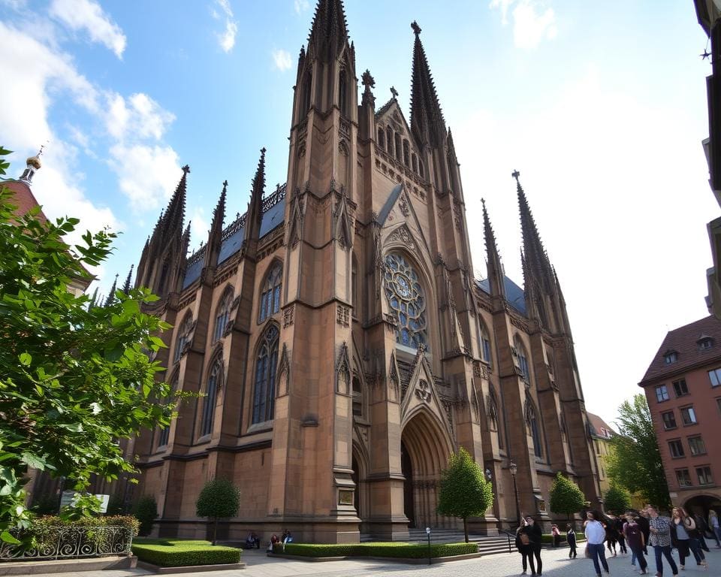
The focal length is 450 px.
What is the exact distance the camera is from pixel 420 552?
14391mm

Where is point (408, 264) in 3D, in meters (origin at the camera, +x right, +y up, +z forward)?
(3.18, 1.63, 29.86)

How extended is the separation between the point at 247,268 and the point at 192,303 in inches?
330

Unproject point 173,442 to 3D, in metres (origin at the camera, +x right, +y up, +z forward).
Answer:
(-10.24, -8.42, 24.53)

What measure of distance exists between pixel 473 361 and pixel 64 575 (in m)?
22.1

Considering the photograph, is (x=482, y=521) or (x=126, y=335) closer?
(x=126, y=335)

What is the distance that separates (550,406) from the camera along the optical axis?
1428 inches

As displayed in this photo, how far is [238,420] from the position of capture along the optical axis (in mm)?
22828

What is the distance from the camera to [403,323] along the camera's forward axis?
27344mm

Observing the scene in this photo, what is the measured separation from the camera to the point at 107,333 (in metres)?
5.30

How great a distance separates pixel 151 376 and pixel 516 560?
15.8 metres

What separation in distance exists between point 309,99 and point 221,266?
41.3 feet

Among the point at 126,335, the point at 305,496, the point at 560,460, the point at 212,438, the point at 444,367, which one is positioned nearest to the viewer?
the point at 126,335

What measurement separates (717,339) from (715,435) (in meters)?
8.35

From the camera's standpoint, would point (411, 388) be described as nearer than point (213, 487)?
No

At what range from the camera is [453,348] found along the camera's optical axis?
27391mm

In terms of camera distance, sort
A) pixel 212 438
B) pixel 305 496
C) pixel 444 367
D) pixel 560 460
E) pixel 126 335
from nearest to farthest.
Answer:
pixel 126 335, pixel 305 496, pixel 212 438, pixel 444 367, pixel 560 460

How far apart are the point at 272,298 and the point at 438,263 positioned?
12.0 meters

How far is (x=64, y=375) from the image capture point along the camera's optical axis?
5.01 meters

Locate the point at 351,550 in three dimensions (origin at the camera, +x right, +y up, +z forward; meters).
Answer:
(-0.33, -9.10, 15.55)

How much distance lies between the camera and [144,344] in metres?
5.80

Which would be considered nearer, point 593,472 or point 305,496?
point 305,496

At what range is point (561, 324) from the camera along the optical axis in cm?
4488
